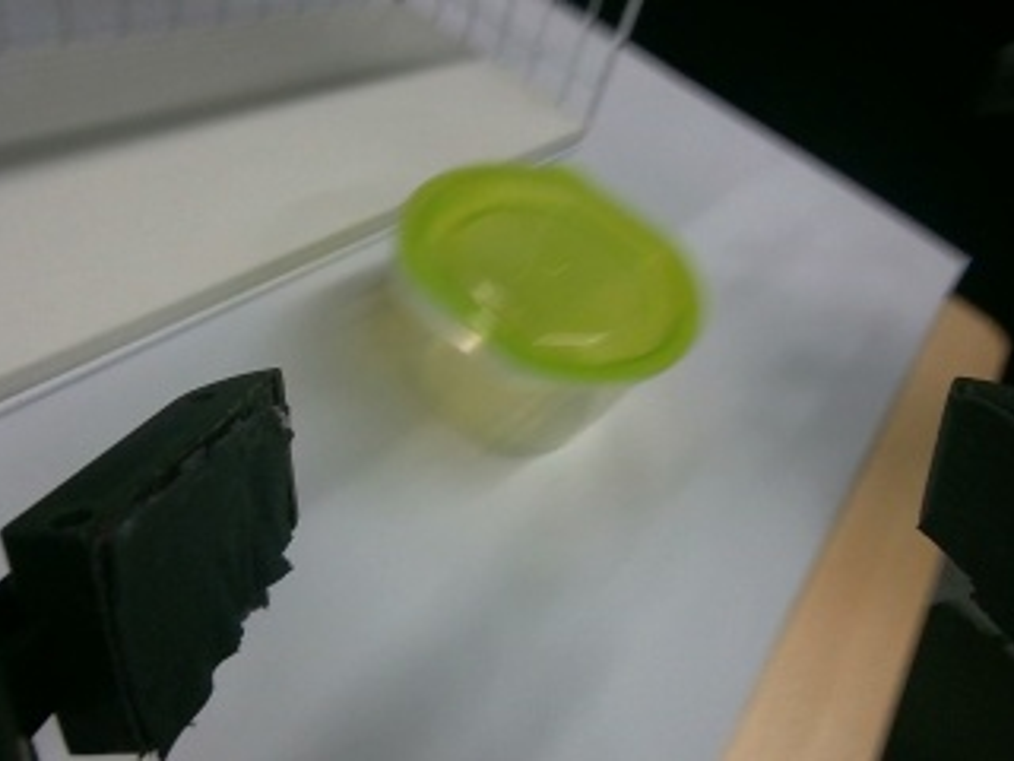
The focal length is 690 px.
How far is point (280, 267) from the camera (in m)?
0.262
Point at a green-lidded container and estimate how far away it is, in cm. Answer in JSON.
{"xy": [546, 293], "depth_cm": 22.7}
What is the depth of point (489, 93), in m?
0.394
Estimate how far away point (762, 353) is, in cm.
33.9
